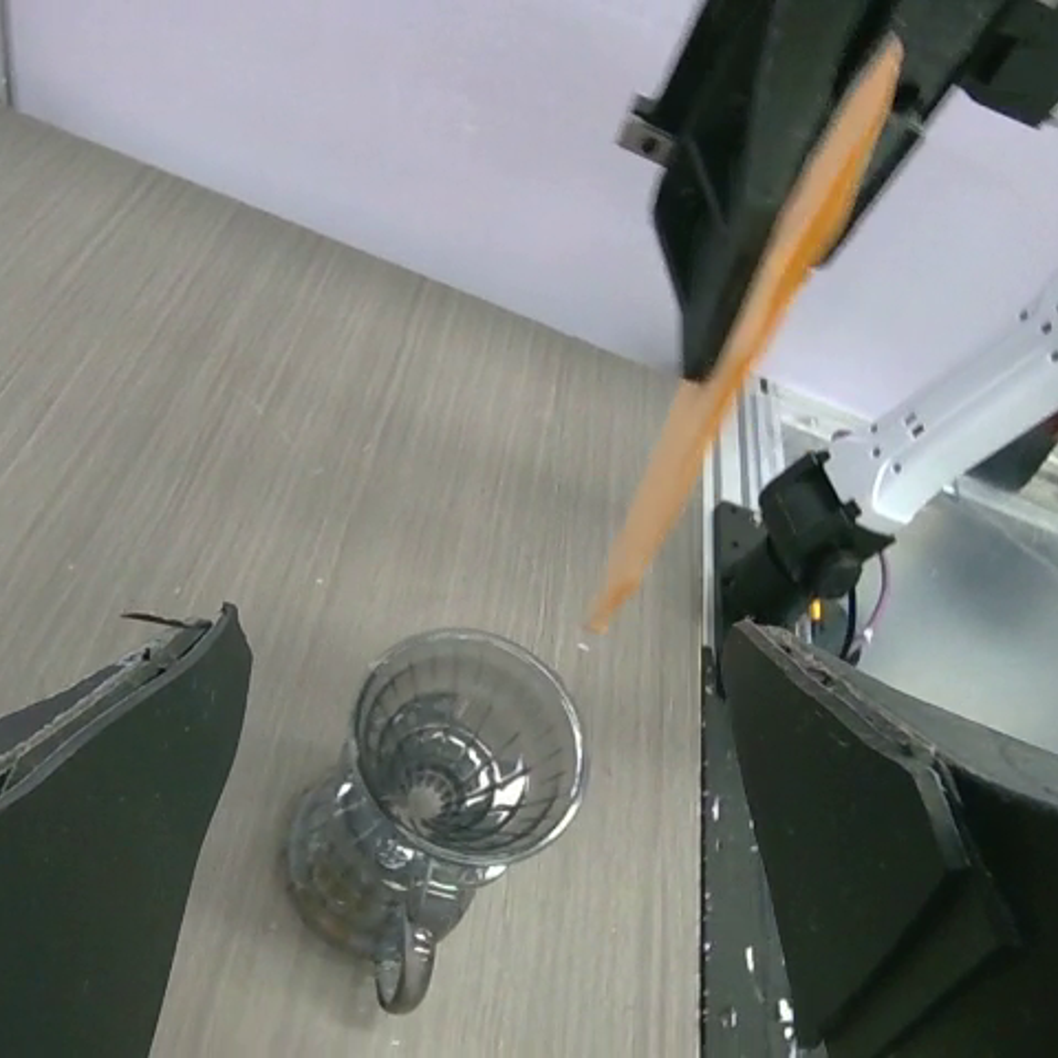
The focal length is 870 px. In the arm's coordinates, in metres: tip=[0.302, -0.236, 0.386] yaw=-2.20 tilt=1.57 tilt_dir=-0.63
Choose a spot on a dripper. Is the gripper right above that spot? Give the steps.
Dripper: at (463, 761)
Spot straight below the gripper: (254, 1028)
Error right in the picture ≈ 0.069 m
Error up in the picture ≈ 0.100 m
Picture right, in the arm's axes = (cos(yaw), sin(yaw)) = (cos(-2.20), sin(-2.20)) = (-0.589, -0.808)
Picture up, in the arm's axes = (-sin(yaw), cos(yaw)) = (0.808, -0.589)
Move = error right * picture right + error up * picture up = 0.069 * (-0.589, -0.808) + 0.100 * (0.808, -0.589) = (0.040, -0.115) m
Target = tip + move = (0.302, -0.236) + (0.040, -0.115) = (0.342, -0.351) m
Distance to move = sqrt(0.040^2 + (-0.115)^2) = 0.122 m
Lined up (within 0.02 m)? 0.122 >= 0.02, so no
